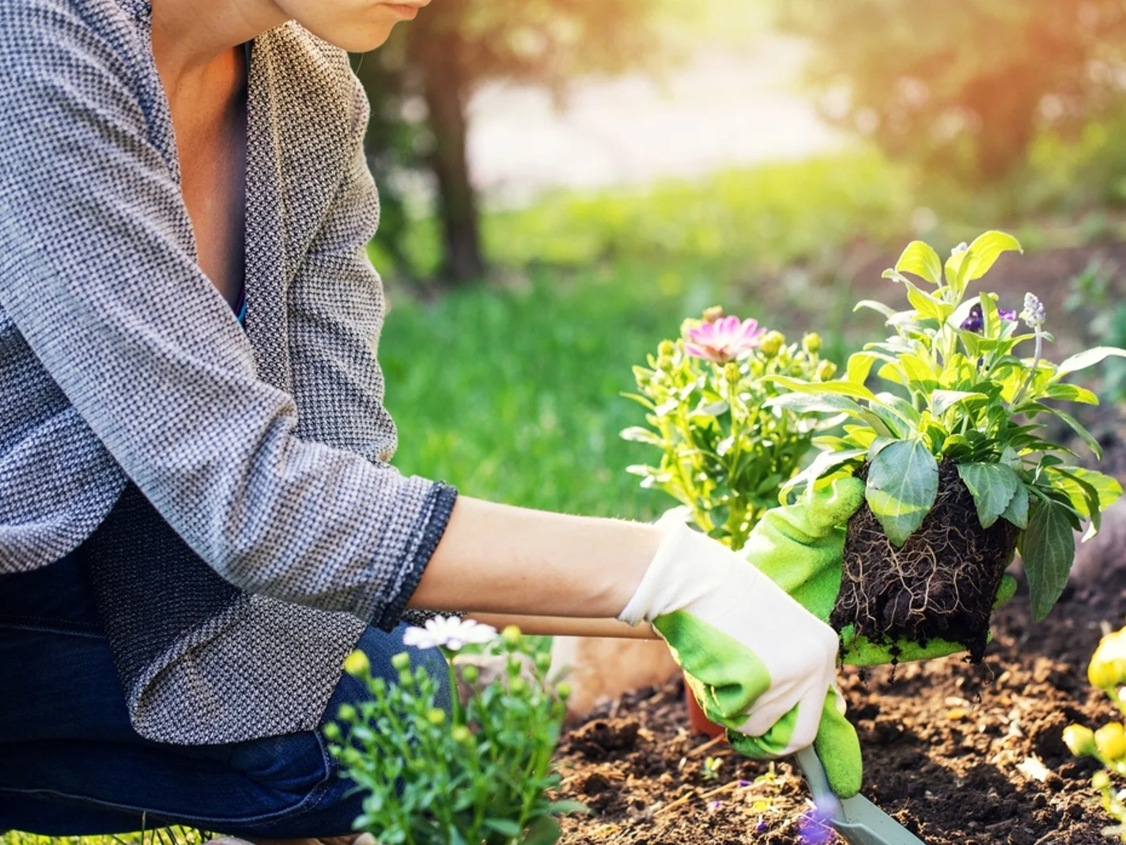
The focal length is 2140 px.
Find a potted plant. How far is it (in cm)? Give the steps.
Location: (726, 427)
Opposite edges: (695, 729), (734, 318)
Apparent size = √((734 − 695)² + (729 − 318)²) = 413 px
Actual size ≈ 25.7 cm
Depth = focal length × actual size ÷ apparent size = 2140 × 25.7 ÷ 413 = 133.2 cm
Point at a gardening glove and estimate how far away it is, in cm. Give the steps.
Location: (820, 569)
Opposite edges: (768, 511), (938, 657)
Apparent size = √((938 − 768)² + (657 − 511)²) = 224 px
Actual size ≈ 12.5 cm
Depth = focal length × actual size ÷ apparent size = 2140 × 12.5 ÷ 224 = 119.4 cm
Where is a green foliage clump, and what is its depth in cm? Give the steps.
Location: (964, 414)
Opposite edges: (873, 301), (1070, 569)
Apparent size = √((1070 − 873)² + (569 − 301)²) = 333 px
Actual size ≈ 18.5 cm
Depth = focal length × actual size ÷ apparent size = 2140 × 18.5 ÷ 333 = 118.9 cm
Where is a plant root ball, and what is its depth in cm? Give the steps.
Location: (926, 574)
Opposite edges: (830, 622), (1017, 528)
Apparent size = √((1017 − 830)² + (622 − 528)²) = 209 px
Actual size ≈ 11.5 cm
Depth = focal length × actual size ÷ apparent size = 2140 × 11.5 ÷ 209 = 117.8 cm
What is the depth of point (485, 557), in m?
1.065
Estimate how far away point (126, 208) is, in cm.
105.2
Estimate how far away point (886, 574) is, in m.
1.174
